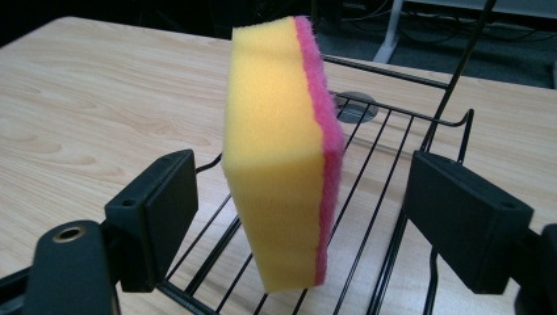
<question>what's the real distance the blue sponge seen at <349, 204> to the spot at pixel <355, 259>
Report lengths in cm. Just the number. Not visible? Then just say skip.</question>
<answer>skip</answer>
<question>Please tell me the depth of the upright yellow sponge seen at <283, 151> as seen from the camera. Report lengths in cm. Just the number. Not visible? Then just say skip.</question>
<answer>6.7</answer>
